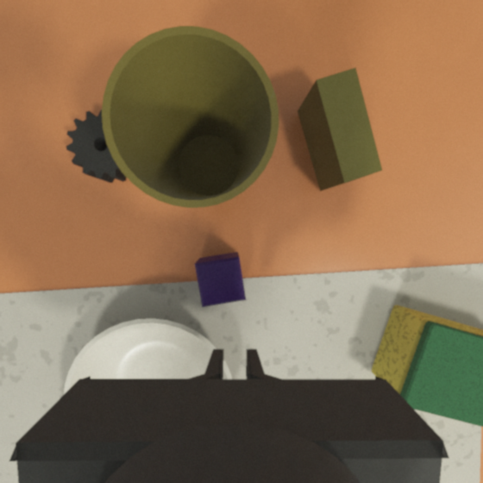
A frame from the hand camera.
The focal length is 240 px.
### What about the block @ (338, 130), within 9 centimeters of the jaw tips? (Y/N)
N.

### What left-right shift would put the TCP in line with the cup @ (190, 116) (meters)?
Roughly 0.026 meters left.

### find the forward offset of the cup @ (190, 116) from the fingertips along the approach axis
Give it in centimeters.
Roughly 2.1 centimeters.

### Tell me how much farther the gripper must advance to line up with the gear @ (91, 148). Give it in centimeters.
Around 3.1 centimeters forward.

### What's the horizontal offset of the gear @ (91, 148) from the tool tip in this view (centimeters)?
For the gear @ (91, 148): 9.0 centimeters left.

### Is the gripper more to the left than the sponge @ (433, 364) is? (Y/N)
Y.

